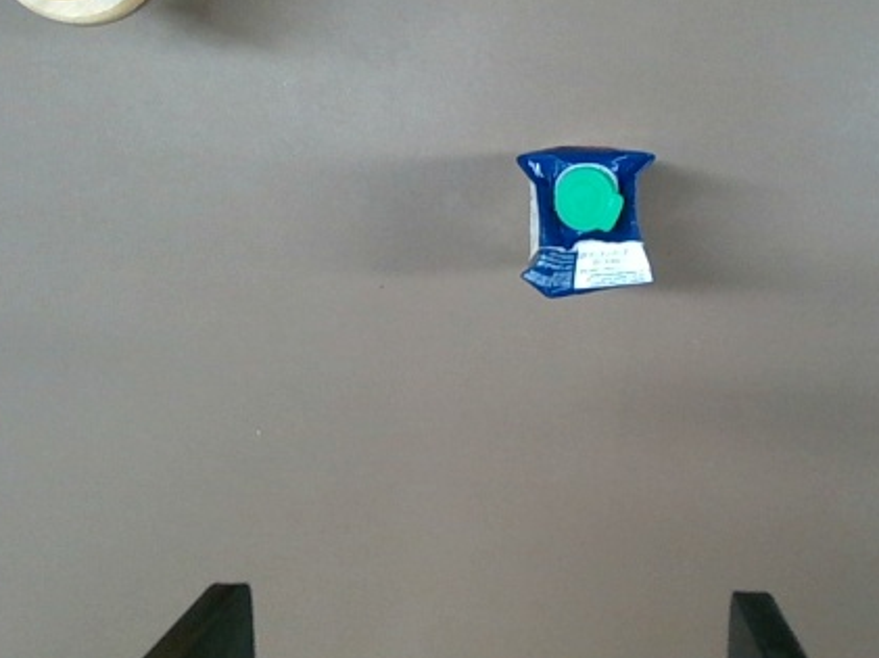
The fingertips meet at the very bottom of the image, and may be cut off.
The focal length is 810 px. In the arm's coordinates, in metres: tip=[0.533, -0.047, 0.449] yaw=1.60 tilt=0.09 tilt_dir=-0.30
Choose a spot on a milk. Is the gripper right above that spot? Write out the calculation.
Milk: at (585, 224)
Where the gripper would land: (546, 309)
Offset right in the image ≈ 0.026 m
Offset up in the image ≈ 0.071 m
Image right, in the arm's axes = (cos(yaw), sin(yaw)) = (cos(1.60), sin(1.60)) = (-0.029, 1.000)
Image up, in the arm's axes = (-sin(yaw), cos(yaw)) = (-1.000, -0.029)
Move = offset right × image right + offset up × image up = 0.026 × (-0.029, 1.000) + 0.071 × (-1.000, -0.029) = (-0.072, 0.024) m
Goal = tip + move = (0.533, -0.047) + (-0.072, 0.024) = (0.461, -0.023) m
Distance to move = √((-0.072)² + 0.024²) = 0.076 m
Lined up (within 0.02 m)? 0.076 ≥ 0.02, so no
